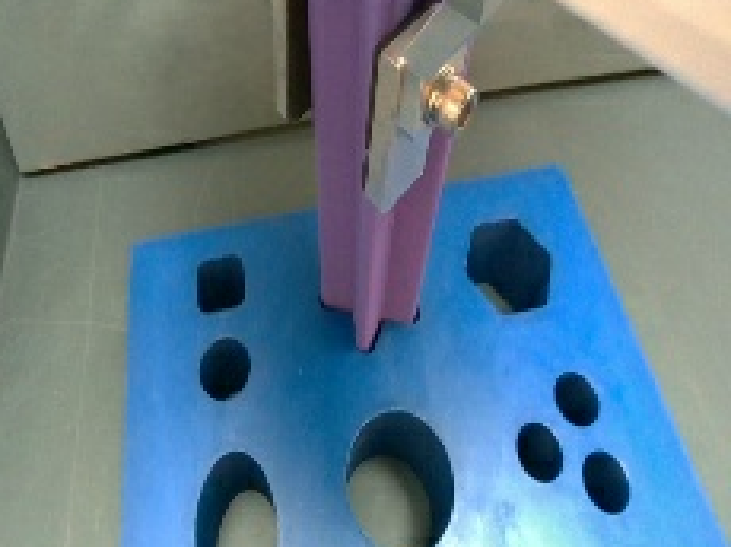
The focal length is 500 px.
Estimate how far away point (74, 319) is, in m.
0.29
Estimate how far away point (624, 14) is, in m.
0.06
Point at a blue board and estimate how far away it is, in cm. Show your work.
Pixel: (522, 399)
Endpoints: (128, 403), (662, 403)
Size in pixels = 662 − 128 = 534 px
Real size ≈ 23.1 cm
Depth = focal length × real size ÷ size in pixels = 500 × 23.1 ÷ 534 = 21.6 cm
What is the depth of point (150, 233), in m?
0.31
